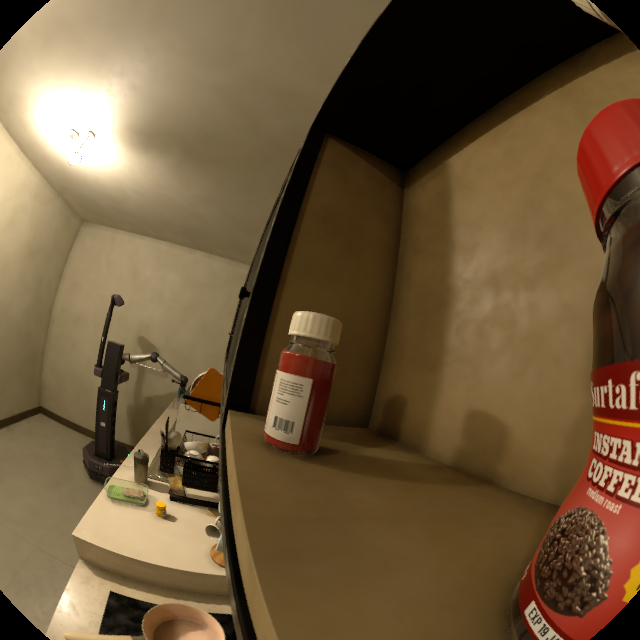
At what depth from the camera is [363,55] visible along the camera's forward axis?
176 mm

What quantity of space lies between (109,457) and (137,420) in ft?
2.533

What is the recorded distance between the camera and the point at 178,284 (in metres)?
2.475

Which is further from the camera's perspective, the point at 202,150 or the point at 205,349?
the point at 205,349

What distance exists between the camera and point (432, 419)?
0.212m

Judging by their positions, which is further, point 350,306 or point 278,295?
point 350,306

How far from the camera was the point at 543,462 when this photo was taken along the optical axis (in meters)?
0.100

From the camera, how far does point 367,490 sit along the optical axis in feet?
0.398

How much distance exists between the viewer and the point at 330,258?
0.302m

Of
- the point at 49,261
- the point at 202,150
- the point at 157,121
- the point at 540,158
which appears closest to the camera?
the point at 540,158

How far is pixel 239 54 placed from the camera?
49.3 centimetres

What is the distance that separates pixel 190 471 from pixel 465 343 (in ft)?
3.289

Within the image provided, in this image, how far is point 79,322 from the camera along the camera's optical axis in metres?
1.967

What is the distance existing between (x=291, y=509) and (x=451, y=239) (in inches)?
11.17

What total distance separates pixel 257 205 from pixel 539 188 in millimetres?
1662

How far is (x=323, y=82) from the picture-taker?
2.008 feet

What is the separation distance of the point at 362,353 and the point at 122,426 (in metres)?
3.114

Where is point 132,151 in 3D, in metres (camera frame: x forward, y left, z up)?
(0.987, 1.141, 1.025)

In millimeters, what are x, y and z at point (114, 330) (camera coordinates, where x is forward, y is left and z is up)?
(2149, 2280, -116)

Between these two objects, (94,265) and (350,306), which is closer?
(350,306)

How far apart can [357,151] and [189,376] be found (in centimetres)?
271.5

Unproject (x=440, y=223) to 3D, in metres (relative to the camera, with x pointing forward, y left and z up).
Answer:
(0.268, -0.147, 0.118)

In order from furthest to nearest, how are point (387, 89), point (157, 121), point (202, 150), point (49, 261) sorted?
point (49, 261) > point (202, 150) > point (157, 121) > point (387, 89)
